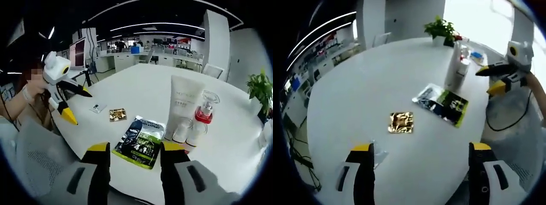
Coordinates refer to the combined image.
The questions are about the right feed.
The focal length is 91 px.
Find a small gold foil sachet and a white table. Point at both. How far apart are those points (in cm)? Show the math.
Small gold foil sachet: at (400, 122), depth: about 23.0 cm
White table: at (357, 98), depth: about 28.1 cm
Offset across the image: about 19.1 cm
Depth offset = 28.1 - 23.0 = 5.1 cm
Total distance = sqrt(offset across the image^2 + depth offset^2) = sqrt(19.1^2 + 5.1^2) = 19.8 cm
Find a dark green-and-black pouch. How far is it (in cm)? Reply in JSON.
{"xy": [442, 104], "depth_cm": 27.2}
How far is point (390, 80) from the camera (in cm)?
35.0
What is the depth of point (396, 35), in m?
2.334
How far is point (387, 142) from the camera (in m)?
0.194
